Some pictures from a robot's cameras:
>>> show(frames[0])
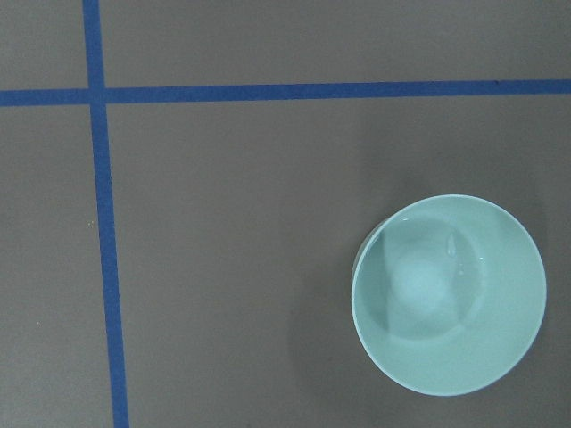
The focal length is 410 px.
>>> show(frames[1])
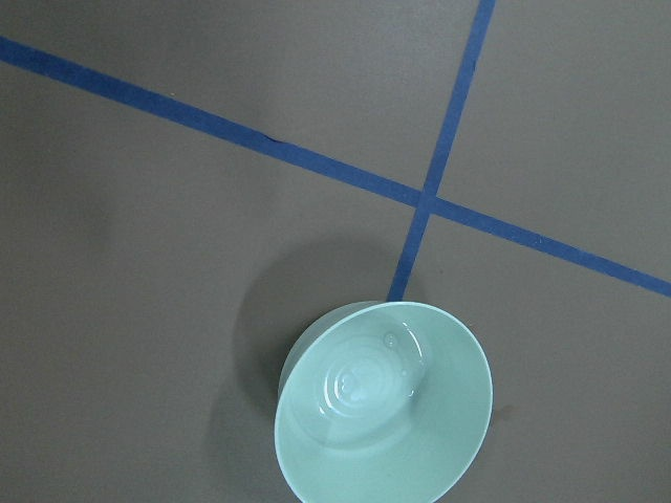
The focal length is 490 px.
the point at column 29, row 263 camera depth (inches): 8.8
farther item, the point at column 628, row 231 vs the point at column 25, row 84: point at column 628, row 231
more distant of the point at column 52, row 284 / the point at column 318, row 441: point at column 318, row 441
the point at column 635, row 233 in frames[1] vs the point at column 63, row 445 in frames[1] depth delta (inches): 3.6
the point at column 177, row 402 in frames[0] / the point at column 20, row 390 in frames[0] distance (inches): 4.0
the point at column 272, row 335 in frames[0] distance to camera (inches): 11.2
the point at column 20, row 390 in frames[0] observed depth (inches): 10.7
